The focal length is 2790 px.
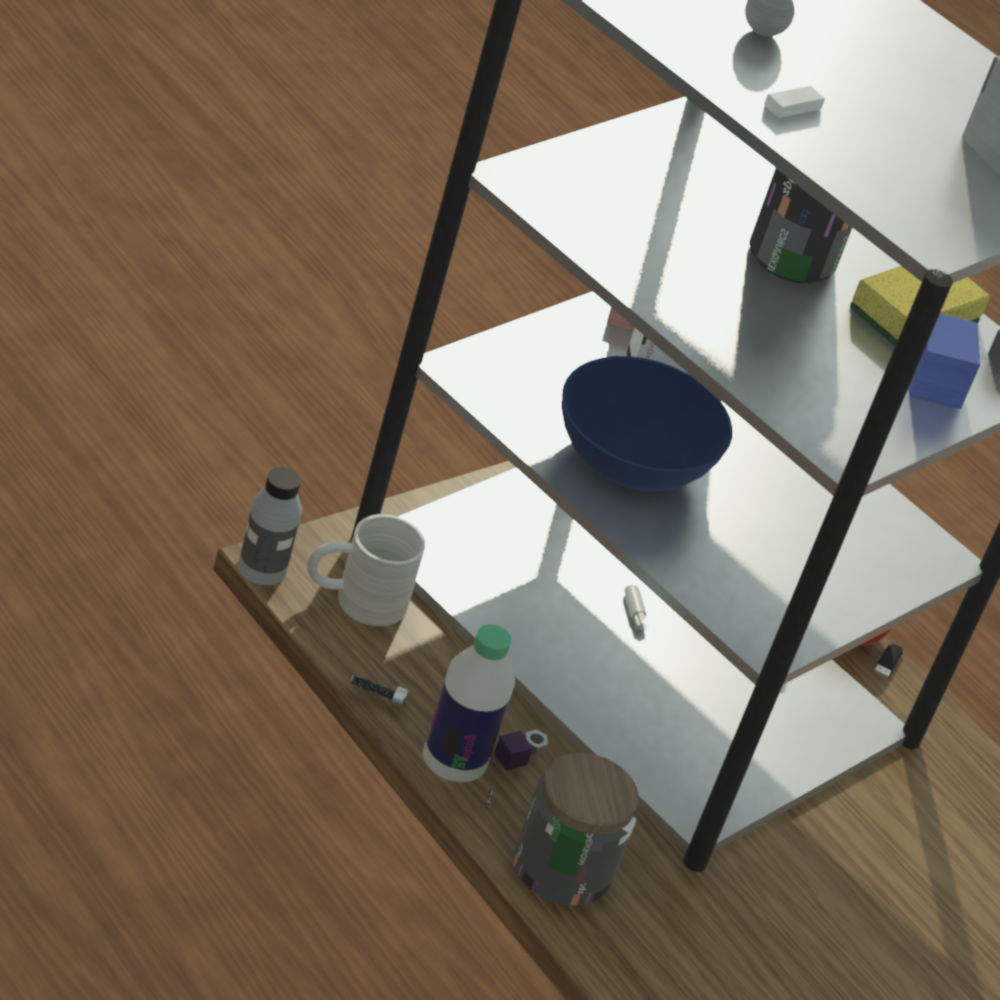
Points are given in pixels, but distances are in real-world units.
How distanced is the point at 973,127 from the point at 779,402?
26.1cm

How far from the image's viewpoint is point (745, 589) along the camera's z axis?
2.355 meters

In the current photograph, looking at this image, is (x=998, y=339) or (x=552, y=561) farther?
(x=552, y=561)

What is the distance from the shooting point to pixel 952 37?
2.283 m

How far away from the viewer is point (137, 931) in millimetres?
3182

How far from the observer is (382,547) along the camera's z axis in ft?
8.413

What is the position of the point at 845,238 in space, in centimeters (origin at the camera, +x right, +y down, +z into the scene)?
(28.8, -21.8, 232.3)

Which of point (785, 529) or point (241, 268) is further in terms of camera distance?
point (241, 268)

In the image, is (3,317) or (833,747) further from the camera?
(3,317)

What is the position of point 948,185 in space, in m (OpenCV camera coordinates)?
(0.339, -0.238, 2.107)

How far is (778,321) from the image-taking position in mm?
2292

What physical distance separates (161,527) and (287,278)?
2.024 ft

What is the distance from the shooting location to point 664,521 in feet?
7.868

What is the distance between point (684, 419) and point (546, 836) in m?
0.410

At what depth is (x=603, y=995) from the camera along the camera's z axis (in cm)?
227.7

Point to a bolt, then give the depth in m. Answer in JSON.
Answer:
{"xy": [382, 690], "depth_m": 2.465}

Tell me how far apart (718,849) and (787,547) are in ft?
0.889

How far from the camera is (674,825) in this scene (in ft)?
7.954

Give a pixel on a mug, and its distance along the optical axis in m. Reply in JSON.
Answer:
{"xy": [375, 569], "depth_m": 2.500}
